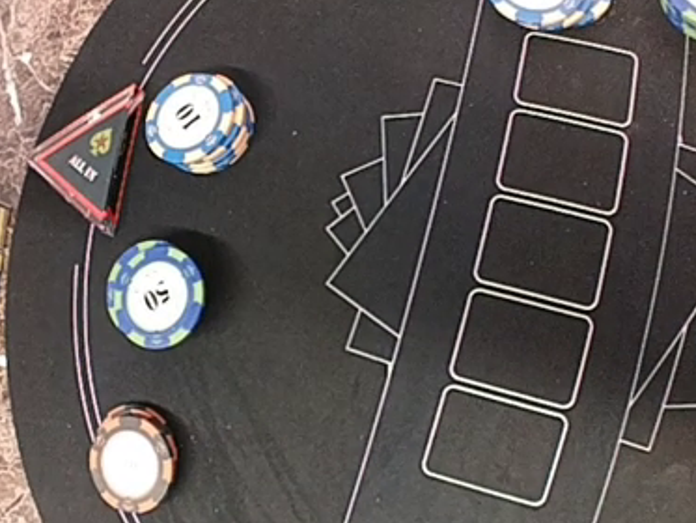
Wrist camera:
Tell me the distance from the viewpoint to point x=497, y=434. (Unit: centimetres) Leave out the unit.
21.4
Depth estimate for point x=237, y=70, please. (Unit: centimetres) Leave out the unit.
26.9
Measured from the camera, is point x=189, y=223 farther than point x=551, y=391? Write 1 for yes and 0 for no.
1
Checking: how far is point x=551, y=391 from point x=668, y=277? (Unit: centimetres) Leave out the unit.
5.9
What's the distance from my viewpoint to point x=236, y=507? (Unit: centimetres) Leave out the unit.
23.1
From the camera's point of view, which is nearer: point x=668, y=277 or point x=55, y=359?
point x=668, y=277
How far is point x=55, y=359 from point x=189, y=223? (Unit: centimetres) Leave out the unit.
8.9
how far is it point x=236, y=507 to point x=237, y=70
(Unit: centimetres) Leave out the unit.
18.3
